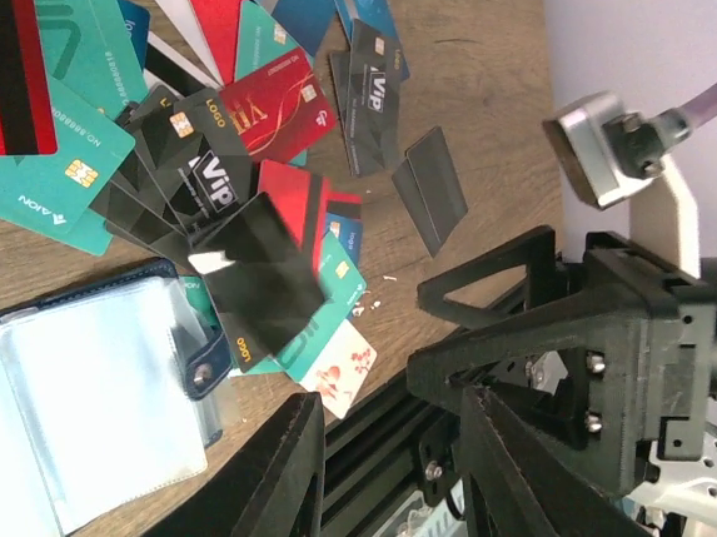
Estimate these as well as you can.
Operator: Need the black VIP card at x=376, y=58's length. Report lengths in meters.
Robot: 0.105 m.
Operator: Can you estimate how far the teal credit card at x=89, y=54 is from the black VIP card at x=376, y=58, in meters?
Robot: 0.194 m.
